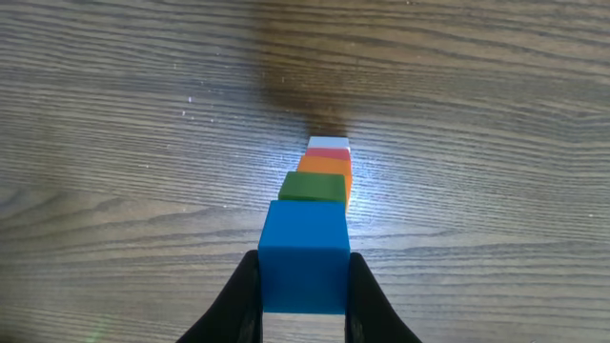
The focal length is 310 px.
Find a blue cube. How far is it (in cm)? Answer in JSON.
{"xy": [303, 244], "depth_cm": 8.5}
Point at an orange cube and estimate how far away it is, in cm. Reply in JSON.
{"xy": [318, 165], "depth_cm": 14.7}
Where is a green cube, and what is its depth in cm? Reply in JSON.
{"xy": [308, 186], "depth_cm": 11.7}
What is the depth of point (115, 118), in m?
0.22
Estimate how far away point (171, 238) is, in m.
0.25
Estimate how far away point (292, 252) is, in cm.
8.5
